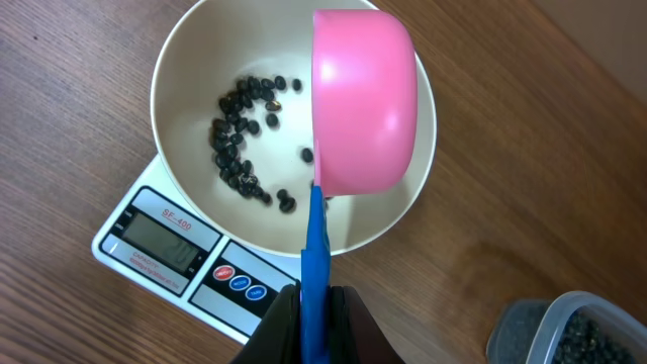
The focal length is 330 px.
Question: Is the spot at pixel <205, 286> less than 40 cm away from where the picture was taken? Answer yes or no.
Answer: Yes

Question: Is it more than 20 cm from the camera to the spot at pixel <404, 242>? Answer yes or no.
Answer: Yes

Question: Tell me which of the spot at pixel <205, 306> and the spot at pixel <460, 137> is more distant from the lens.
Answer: Farther: the spot at pixel <460, 137>

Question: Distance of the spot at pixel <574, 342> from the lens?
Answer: 28.5 cm or so.

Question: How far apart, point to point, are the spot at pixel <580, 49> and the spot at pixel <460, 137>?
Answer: About 22.0 cm, straight-line.

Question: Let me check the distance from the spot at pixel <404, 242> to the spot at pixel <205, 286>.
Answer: Close to 18.0 cm.

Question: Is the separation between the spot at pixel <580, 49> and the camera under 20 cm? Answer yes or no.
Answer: No

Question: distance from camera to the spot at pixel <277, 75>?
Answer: 25.0 cm or so.

